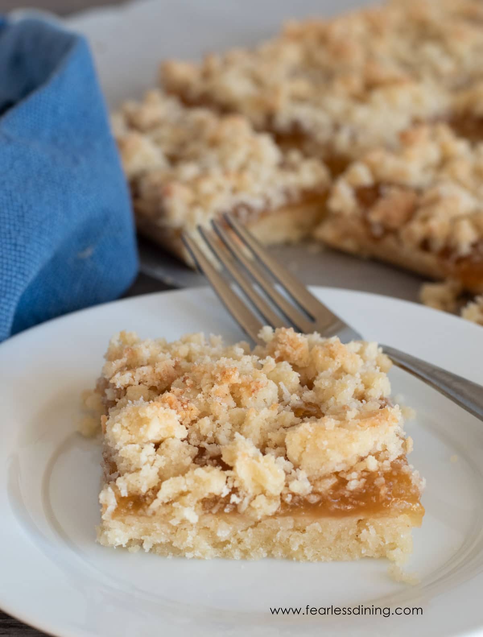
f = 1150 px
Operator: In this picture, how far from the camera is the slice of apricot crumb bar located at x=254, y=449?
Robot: 8.4 inches.
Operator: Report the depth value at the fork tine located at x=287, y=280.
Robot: 11.3 inches.
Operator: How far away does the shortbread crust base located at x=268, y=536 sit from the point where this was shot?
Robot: 8.6 inches.
